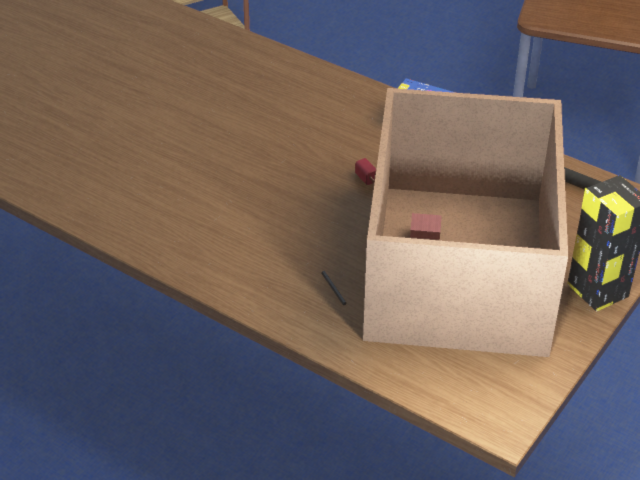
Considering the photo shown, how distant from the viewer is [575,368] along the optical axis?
77.91 inches

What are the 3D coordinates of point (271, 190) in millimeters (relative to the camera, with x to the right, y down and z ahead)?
(-90, -92, 2305)

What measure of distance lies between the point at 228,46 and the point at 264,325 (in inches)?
32.91

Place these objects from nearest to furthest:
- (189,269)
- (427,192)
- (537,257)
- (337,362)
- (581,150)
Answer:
(537,257), (337,362), (189,269), (427,192), (581,150)

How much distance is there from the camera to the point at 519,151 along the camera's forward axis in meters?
2.214

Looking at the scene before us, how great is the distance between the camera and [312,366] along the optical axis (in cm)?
200.0

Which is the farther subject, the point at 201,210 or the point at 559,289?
the point at 201,210

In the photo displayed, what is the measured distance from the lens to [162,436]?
2.902 metres

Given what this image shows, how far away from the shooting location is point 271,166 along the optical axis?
235.8 centimetres

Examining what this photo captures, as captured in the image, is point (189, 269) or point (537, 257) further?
point (189, 269)

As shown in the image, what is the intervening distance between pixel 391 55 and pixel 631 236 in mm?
2202

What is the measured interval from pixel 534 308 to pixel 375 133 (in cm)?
63.8

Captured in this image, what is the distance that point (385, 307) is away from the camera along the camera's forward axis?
196.5cm

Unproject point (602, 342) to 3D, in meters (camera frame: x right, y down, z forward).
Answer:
(0.459, 0.166, 2.022)

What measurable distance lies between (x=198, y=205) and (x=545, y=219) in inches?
24.60

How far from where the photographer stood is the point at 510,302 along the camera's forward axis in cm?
192.6

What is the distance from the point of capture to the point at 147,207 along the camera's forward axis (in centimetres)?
226.8
